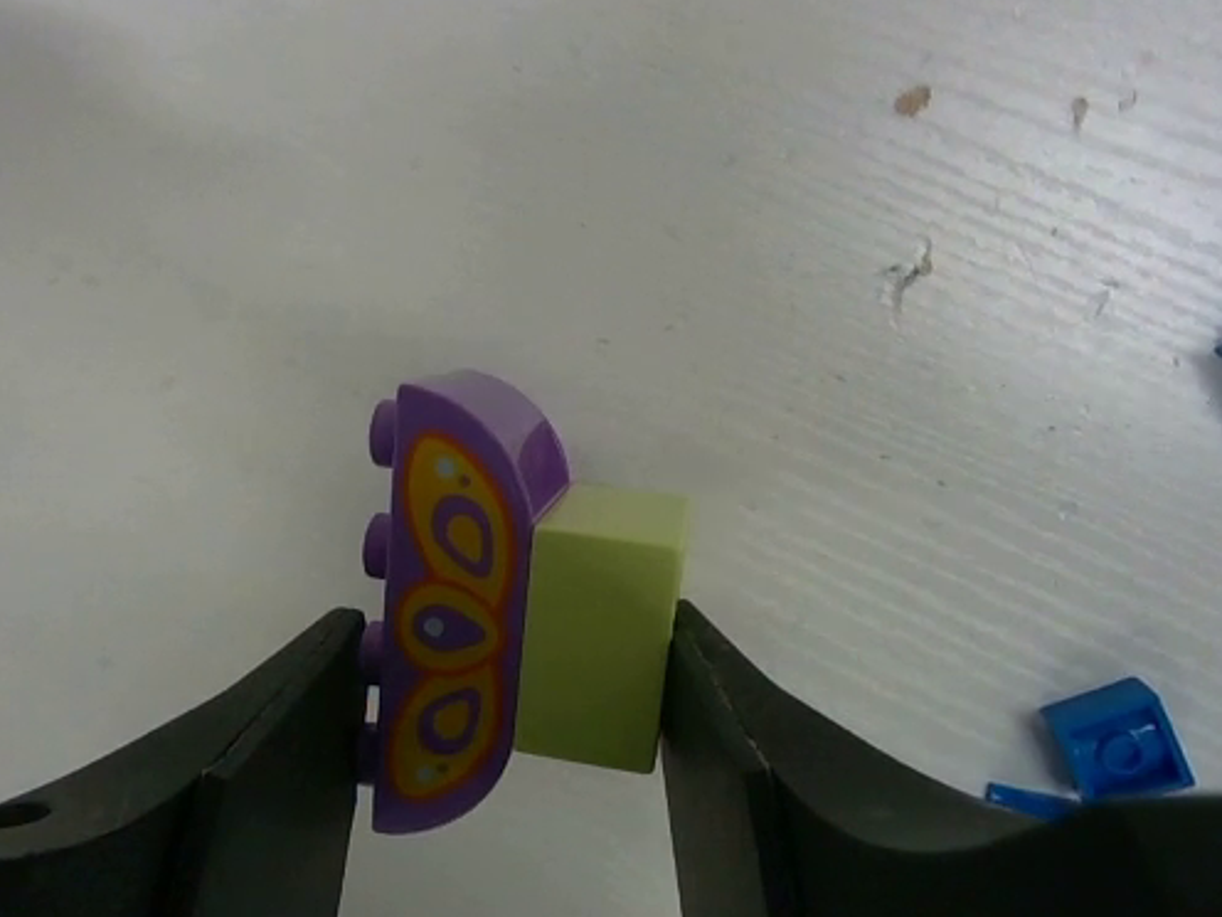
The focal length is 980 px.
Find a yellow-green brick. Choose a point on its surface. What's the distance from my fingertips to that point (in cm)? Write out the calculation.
Where the fingertips would meet: pixel (512, 626), depth ≈ 14.9 cm
Yellow-green brick: pixel (609, 543), depth ≈ 12.2 cm
Ahead = object depth - fingertip depth = 12.2 - 14.9 = -2.7 cm
Right of the fingertips ≈ 1.3 cm
Down from the fingertips ≈ -1.4 cm
Total distance = √(ahead² + right² + down²) = √((-2.7)² + 1.3² + (-1.4)²) = 3.3 cm
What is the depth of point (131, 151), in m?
0.184
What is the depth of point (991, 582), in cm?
16.0
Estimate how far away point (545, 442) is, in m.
0.139
